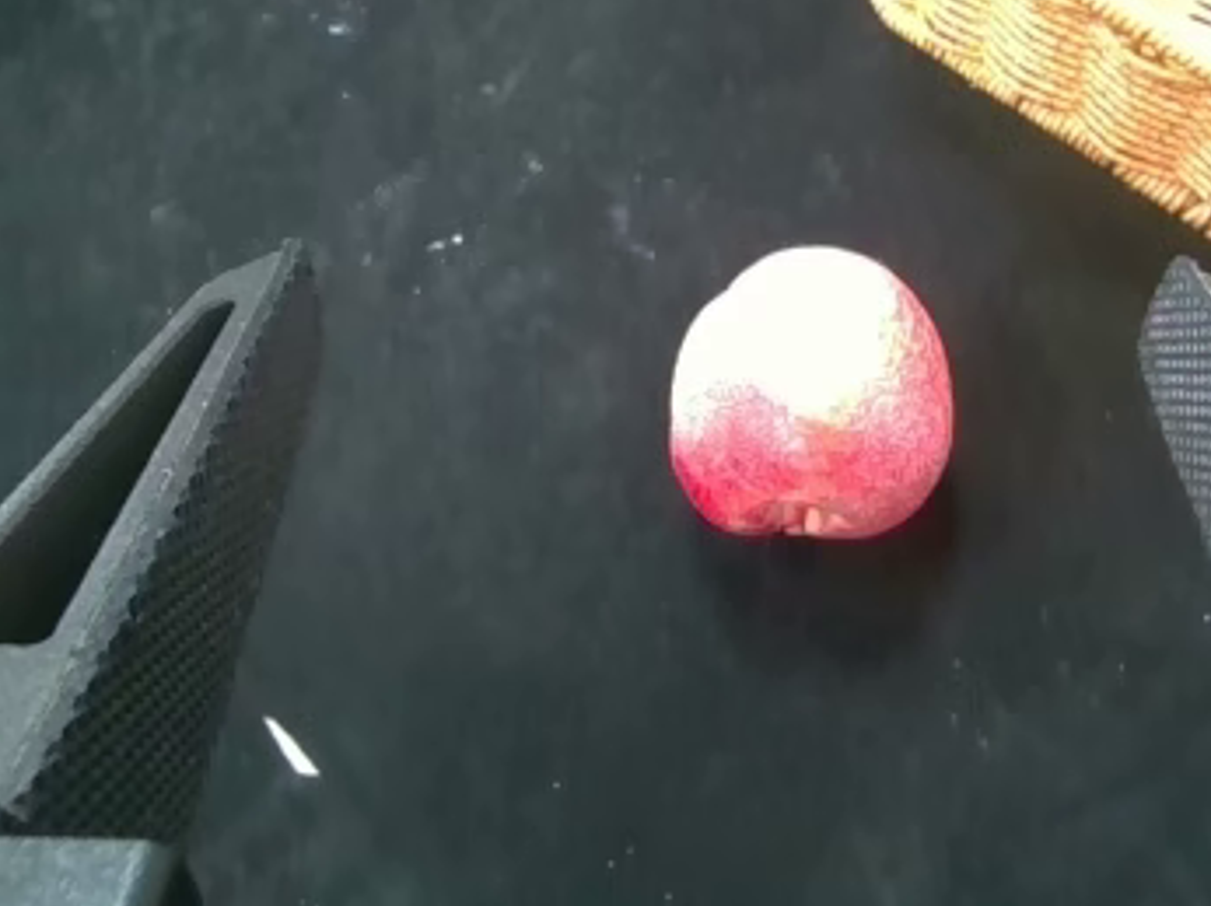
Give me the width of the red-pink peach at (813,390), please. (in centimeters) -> 6.6 centimeters, roughly.
